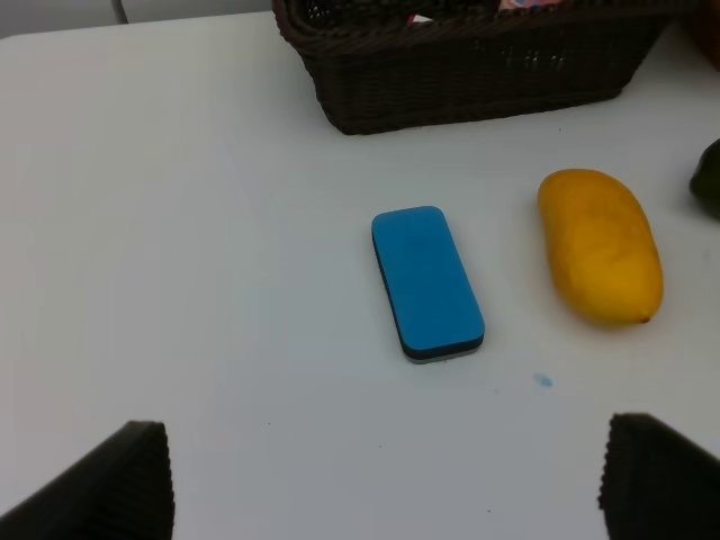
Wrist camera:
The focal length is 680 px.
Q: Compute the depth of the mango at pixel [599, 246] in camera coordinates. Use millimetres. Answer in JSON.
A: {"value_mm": 387}
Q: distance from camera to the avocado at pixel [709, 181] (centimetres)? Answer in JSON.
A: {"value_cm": 43.8}
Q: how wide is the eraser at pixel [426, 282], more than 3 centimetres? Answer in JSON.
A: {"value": true}
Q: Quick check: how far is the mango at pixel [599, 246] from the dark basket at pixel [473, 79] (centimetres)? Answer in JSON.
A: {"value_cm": 16.7}
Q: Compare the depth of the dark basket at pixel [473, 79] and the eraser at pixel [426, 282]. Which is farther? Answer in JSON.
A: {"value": "dark basket"}
